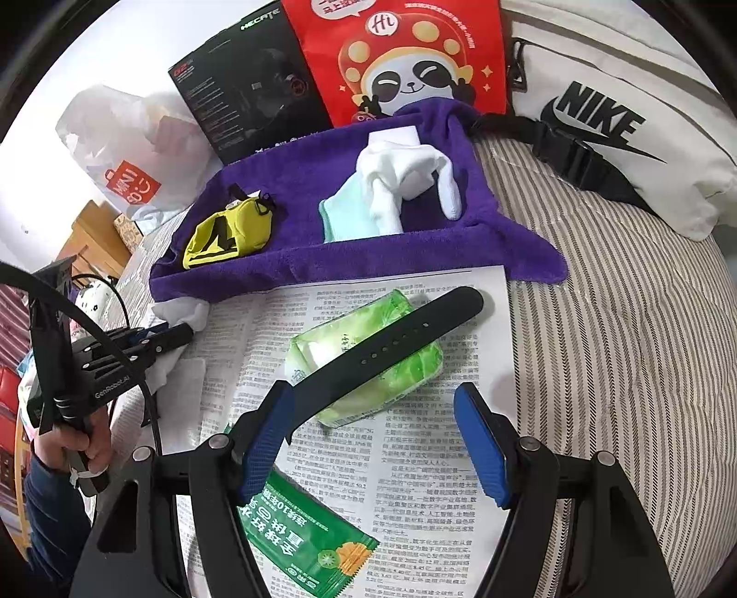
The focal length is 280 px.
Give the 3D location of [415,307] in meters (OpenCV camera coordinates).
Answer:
(0.026, -0.003, 0.175)

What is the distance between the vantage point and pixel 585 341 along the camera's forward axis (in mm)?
137

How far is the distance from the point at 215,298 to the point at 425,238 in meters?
0.191

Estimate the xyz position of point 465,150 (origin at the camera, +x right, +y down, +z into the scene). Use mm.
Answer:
(78, -139, 205)

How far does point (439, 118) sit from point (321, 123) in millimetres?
170

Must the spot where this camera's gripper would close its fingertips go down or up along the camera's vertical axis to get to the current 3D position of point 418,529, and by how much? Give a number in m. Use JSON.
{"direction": "down", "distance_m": 0.073}

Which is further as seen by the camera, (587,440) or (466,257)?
(466,257)

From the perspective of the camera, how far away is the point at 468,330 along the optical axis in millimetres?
157

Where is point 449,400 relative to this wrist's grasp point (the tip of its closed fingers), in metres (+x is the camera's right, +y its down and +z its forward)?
(0.039, 0.010, 0.013)

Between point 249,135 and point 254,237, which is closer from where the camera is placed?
point 254,237

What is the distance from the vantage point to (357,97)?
27.2 centimetres

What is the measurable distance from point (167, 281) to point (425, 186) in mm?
257

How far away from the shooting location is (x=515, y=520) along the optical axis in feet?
0.150

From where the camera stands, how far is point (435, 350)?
139 millimetres

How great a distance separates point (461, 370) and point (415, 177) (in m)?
0.132

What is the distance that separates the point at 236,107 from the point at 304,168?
0.166m

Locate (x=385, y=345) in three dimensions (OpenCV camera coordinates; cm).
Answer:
(0.6, 1.7, 14.4)

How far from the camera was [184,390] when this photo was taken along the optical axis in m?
0.194

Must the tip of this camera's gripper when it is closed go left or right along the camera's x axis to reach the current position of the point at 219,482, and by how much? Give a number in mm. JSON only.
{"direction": "left", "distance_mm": 41}

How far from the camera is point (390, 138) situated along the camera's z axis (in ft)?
0.792

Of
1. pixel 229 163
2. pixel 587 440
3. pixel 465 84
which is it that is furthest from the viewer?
pixel 229 163

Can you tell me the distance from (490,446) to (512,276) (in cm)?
12.5

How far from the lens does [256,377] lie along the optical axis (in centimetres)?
18.2

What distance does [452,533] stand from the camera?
0.106 meters

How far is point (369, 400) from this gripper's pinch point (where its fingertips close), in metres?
0.011

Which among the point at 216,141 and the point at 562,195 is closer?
the point at 562,195

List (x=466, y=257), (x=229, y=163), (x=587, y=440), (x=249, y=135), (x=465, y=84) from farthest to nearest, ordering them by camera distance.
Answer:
1. (x=229, y=163)
2. (x=249, y=135)
3. (x=465, y=84)
4. (x=466, y=257)
5. (x=587, y=440)
